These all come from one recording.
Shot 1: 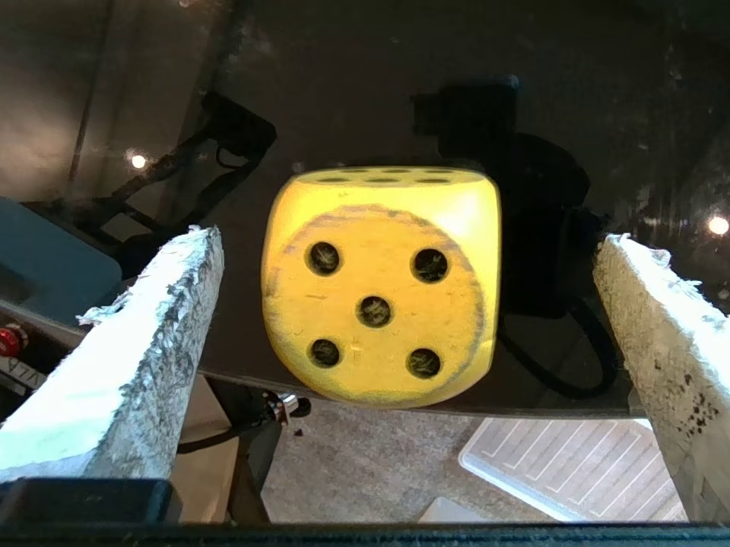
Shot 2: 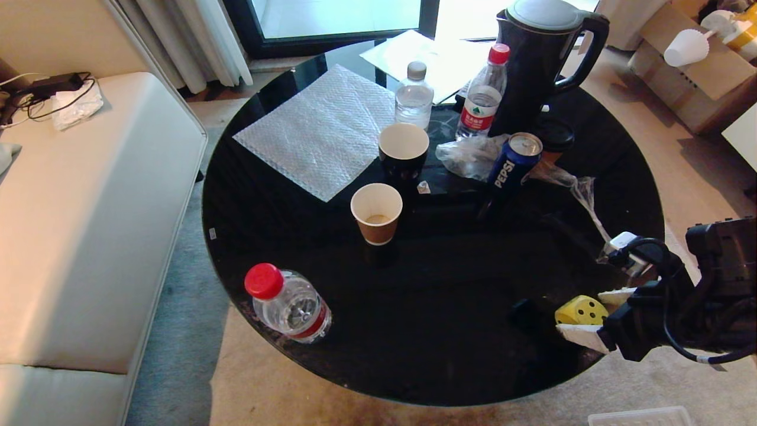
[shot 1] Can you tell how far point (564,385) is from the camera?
~161 mm.

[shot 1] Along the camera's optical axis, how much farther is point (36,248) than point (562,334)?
~27 mm.

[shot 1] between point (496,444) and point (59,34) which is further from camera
Point (496,444).

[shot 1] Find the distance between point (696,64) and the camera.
~131 mm.

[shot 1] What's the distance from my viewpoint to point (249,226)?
~167 mm.

